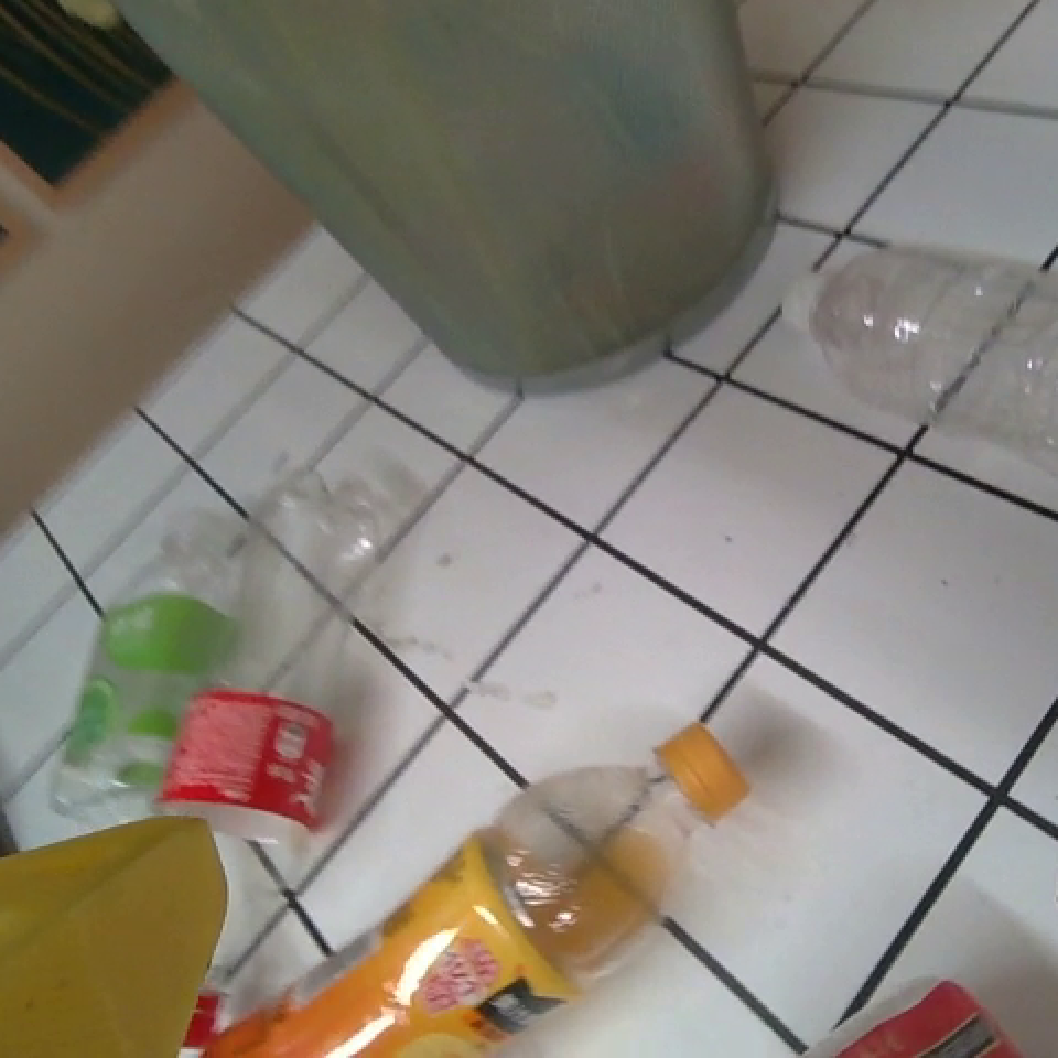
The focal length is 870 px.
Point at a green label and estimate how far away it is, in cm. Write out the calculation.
Position in the image: (159, 633)
Edge pixels: (163, 670), (170, 595)
Span in the image = √((170 - 163)² + (670 - 595)²) = 75 px
Actual span ≈ 3.6 cm
Distance from the camera = focal length · actual span / span in the image = 870 · 3.6 / 75 = 41.8 cm
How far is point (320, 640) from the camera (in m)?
0.431
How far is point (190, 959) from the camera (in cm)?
8.8
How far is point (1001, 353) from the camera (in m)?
0.313
